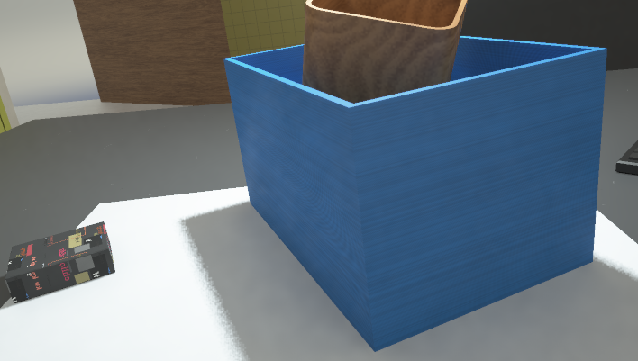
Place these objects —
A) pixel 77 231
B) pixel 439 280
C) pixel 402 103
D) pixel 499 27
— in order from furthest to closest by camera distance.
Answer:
pixel 499 27
pixel 77 231
pixel 439 280
pixel 402 103

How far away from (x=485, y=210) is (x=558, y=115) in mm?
83

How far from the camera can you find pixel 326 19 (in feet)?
1.253

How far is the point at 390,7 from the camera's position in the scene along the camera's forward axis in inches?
18.75

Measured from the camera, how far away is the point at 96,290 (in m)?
0.475

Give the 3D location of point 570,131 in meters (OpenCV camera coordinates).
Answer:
(0.178, -0.034, 0.367)

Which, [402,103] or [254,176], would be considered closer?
[402,103]

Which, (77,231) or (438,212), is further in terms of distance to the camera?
(77,231)

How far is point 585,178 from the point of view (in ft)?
1.272

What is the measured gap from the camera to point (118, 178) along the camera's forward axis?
76.7cm

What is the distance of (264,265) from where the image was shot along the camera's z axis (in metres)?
0.479

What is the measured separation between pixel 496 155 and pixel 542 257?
0.102 m

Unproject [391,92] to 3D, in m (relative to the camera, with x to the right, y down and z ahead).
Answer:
(0.055, -0.067, 0.396)

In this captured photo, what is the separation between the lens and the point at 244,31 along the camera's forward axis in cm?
139.2

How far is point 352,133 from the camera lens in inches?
11.73

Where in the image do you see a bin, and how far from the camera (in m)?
(378, 45), 0.380 m

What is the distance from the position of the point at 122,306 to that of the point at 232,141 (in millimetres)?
462

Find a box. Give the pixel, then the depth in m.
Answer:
(59,262), 0.476 m

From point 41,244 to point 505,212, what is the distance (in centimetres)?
43.3
